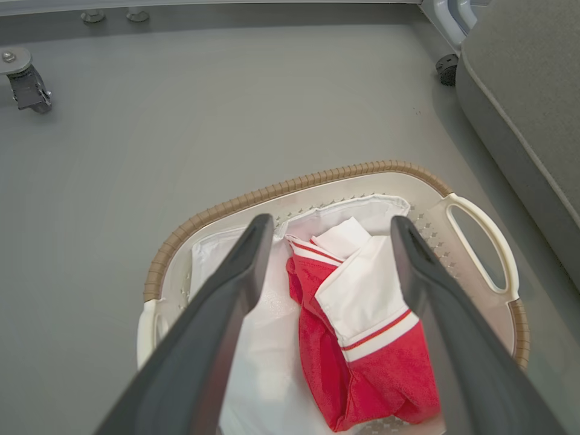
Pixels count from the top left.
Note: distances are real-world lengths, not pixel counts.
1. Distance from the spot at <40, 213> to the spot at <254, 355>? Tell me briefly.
It's about 32.3 cm.
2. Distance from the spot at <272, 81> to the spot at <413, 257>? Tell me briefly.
It's about 51.3 cm.
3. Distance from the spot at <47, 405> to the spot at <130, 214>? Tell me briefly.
It's about 21.9 cm.
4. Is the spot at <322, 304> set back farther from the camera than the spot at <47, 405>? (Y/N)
N.
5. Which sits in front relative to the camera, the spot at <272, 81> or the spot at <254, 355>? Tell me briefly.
The spot at <254, 355>, by the look of it.
